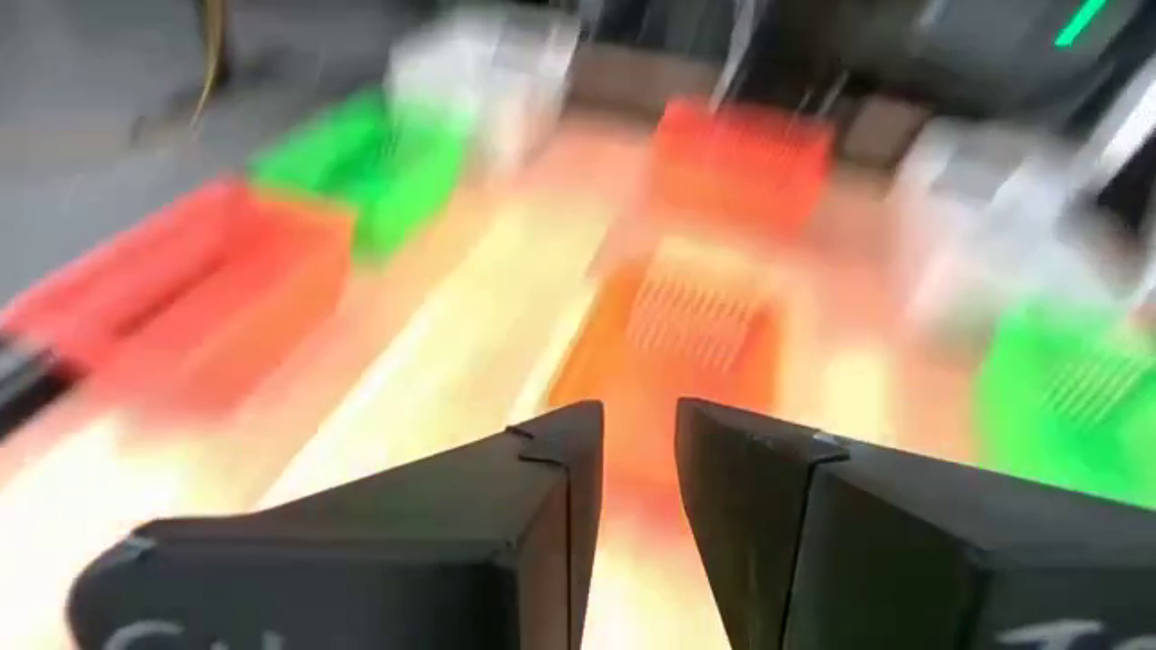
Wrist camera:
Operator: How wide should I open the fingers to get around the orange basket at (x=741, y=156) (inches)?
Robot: 7 inches
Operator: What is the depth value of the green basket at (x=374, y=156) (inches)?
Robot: 21 inches
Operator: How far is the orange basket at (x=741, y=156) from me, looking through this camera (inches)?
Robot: 24 inches
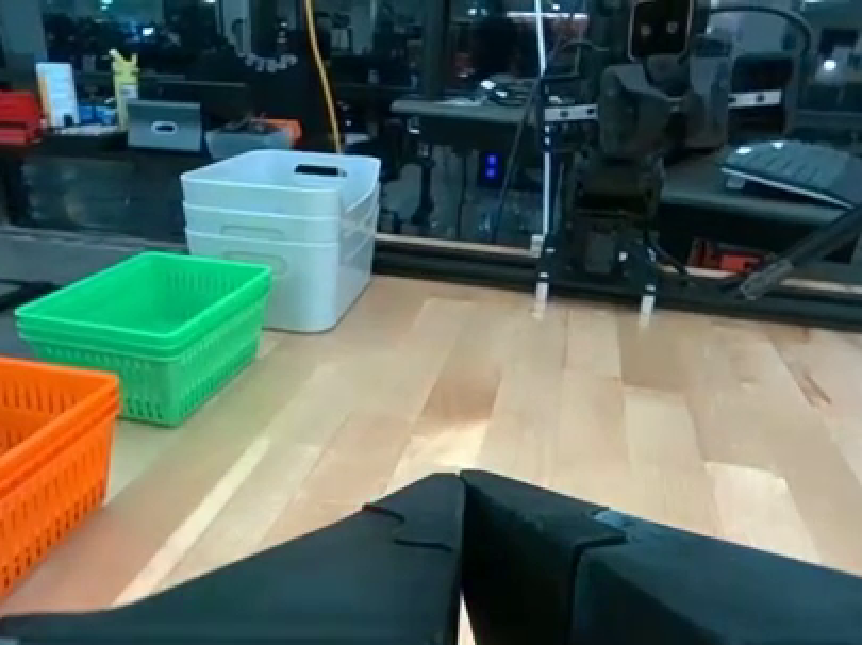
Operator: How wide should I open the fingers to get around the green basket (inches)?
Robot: 7 inches
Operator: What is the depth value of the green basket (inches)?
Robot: 23 inches
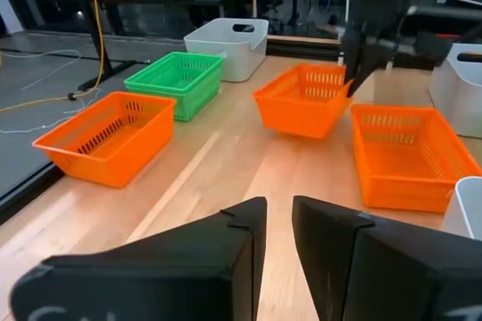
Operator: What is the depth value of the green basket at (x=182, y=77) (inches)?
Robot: 23 inches
